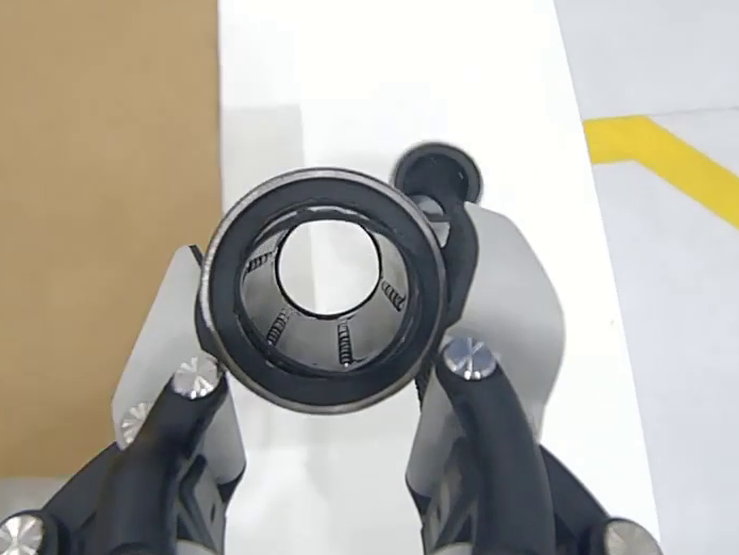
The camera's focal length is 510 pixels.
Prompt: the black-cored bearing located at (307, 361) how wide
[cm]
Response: 4.9

